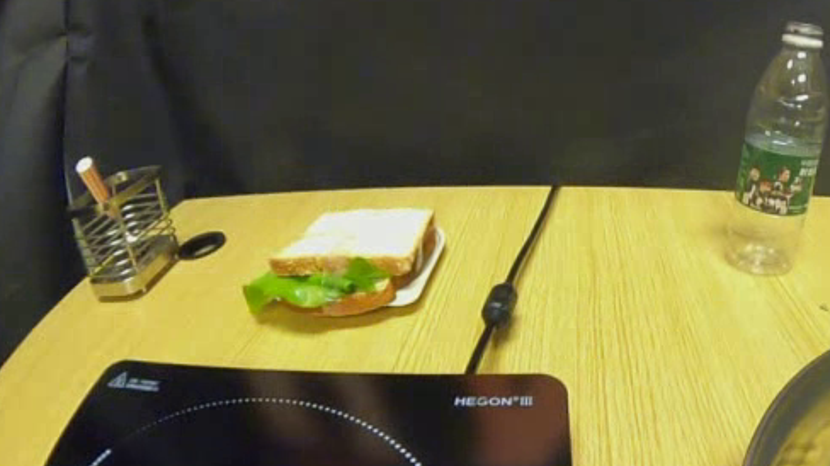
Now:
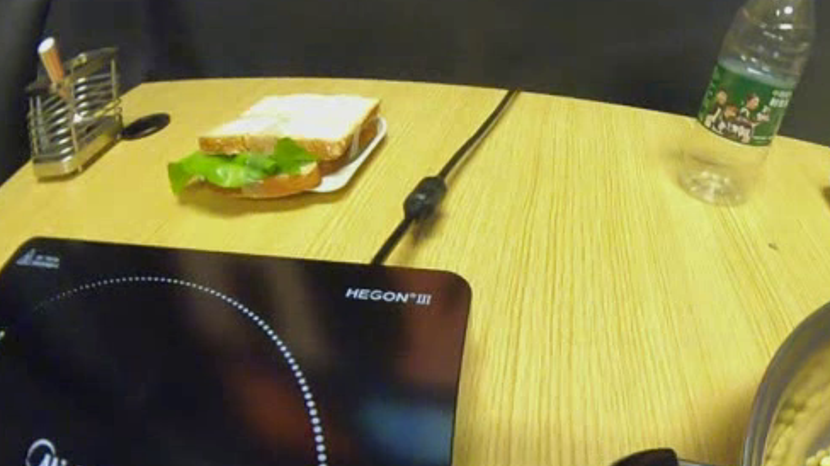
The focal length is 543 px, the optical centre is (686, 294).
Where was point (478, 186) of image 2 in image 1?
[543, 286]
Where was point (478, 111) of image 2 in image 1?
[527, 212]
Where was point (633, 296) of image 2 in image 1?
[706, 374]
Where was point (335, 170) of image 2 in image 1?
[407, 284]
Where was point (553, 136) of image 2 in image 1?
[602, 228]
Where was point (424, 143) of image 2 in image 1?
[483, 249]
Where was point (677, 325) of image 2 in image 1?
[750, 395]
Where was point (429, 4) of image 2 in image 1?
[457, 107]
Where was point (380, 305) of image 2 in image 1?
[478, 408]
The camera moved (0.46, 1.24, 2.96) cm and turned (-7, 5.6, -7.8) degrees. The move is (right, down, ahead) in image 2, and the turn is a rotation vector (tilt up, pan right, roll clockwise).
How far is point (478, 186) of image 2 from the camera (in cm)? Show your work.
Same point in image 1: (543, 286)
Lens distortion: too large to triangulate
Depth ≈ 35.5 cm
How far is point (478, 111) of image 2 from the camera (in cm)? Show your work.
Same point in image 1: (527, 212)
Lens distortion: too large to triangulate
Depth ≈ 46.0 cm
